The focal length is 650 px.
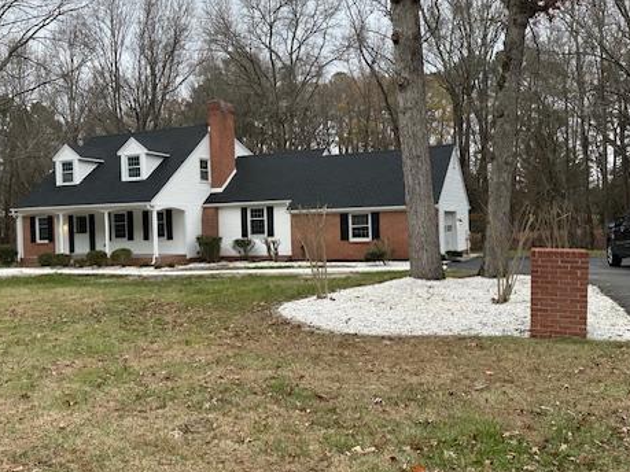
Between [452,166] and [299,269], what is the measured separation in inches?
367

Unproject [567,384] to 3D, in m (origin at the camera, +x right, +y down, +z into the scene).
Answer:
(2.12, 1.25, 5.67)

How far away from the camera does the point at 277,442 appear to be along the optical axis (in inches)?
170

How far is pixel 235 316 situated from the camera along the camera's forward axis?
993 centimetres

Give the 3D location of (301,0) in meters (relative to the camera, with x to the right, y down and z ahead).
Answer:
(-0.76, -12.72, 35.37)

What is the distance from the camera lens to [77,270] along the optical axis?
72.7 feet

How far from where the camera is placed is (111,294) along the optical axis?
44.9ft

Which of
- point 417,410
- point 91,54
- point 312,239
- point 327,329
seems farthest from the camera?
point 91,54

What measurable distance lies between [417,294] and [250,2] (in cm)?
2896

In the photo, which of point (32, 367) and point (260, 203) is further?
point (260, 203)

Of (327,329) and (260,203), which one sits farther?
(260,203)

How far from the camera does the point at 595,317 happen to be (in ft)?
29.2

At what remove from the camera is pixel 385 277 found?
15297 millimetres

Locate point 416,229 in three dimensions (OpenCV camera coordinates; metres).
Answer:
(1.82, -0.11, 11.94)

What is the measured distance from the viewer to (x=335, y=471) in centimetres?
380

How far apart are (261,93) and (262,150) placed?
3385 millimetres

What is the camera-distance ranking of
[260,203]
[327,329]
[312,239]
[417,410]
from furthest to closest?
[260,203], [312,239], [327,329], [417,410]

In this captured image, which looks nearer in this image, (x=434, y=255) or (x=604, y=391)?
(x=604, y=391)

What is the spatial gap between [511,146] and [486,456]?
9328 millimetres

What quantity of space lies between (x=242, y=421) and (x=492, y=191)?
8.80 metres

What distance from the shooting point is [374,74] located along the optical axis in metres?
33.8

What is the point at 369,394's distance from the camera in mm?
5417

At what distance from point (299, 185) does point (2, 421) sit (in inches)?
847
